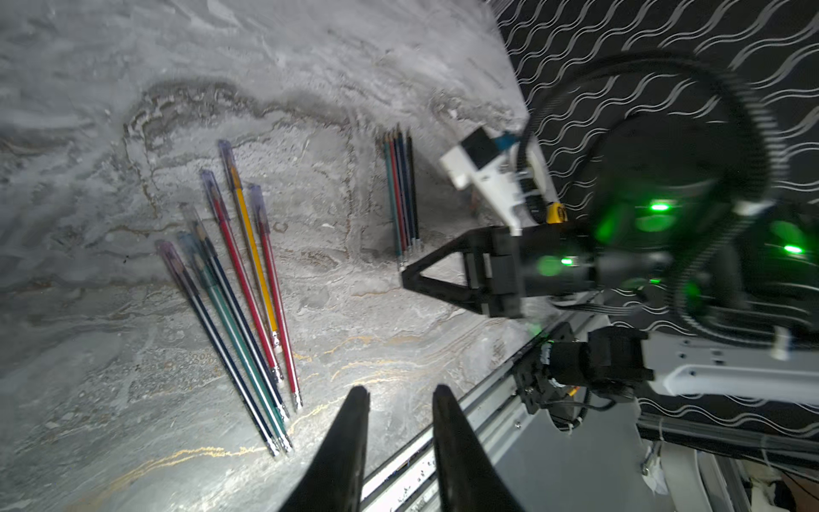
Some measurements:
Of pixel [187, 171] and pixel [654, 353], pixel [187, 171] is lower.
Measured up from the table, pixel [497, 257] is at 16.2 centimetres.
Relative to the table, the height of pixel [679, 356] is 18.0 centimetres.
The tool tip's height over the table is 20.7 centimetres.
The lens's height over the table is 29.5 centimetres.
